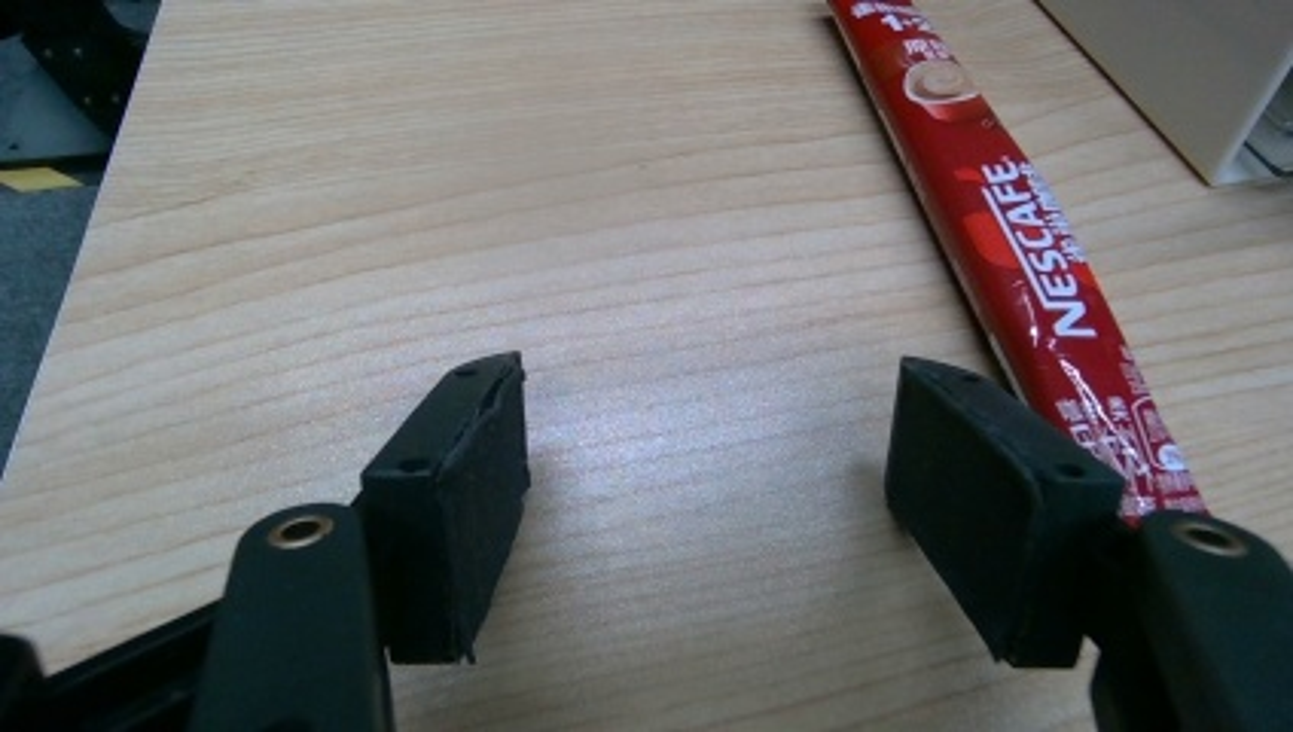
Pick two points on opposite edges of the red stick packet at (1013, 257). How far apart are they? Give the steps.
Real size ≈ 2.1 cm
Endpoints: (961, 285), (1069, 228)
Size in pixels = √((1069 - 961)² + (285 - 228)²) = 122 px
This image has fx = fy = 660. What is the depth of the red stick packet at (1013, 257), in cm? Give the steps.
Depth = focal length × real size / size in pixels = 660 × 2.1 / 122 = 11.4 cm
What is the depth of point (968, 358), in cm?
12.1
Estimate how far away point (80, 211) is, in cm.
93.3
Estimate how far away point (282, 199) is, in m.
0.139
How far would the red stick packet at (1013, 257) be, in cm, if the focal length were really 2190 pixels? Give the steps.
Depth = focal length × real size / size in pixels = 2190 × 2.1 / 122 = 37.7 cm
